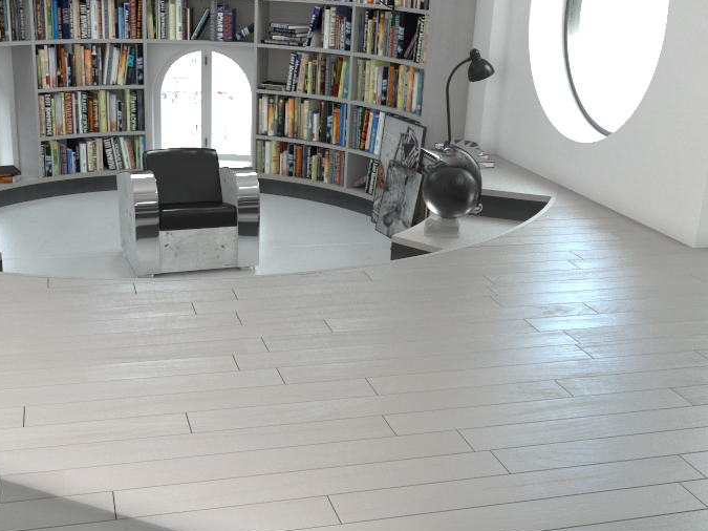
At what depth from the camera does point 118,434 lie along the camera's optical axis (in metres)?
2.64

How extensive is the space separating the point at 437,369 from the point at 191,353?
85 cm

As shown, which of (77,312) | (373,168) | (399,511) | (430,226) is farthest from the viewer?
(373,168)

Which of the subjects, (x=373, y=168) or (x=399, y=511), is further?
(x=373, y=168)

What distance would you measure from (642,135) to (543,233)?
819mm

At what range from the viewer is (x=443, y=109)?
6.83 m

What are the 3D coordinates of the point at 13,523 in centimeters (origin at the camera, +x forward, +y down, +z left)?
(221, 62, 83)

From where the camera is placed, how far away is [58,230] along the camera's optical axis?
682 cm

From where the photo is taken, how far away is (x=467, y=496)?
2448 millimetres

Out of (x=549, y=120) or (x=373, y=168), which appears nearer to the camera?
(x=549, y=120)

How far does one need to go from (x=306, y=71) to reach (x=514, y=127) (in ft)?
6.76

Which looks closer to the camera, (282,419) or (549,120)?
(282,419)

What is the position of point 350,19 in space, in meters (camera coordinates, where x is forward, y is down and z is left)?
(7.43, -1.96, 0.03)

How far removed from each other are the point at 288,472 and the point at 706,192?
3.02 m

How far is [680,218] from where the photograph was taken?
4.83 m

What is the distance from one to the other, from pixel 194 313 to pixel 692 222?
2.62 meters

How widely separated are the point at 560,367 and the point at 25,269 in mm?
3954

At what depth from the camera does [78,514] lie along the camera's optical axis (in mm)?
2260

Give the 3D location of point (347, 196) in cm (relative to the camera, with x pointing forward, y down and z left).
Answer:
(776, -57, 5)

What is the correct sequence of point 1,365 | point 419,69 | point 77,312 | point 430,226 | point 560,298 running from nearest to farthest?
point 1,365
point 77,312
point 560,298
point 430,226
point 419,69

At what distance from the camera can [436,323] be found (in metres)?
3.59

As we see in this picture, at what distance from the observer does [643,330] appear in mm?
3647

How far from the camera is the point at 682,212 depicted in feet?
15.8
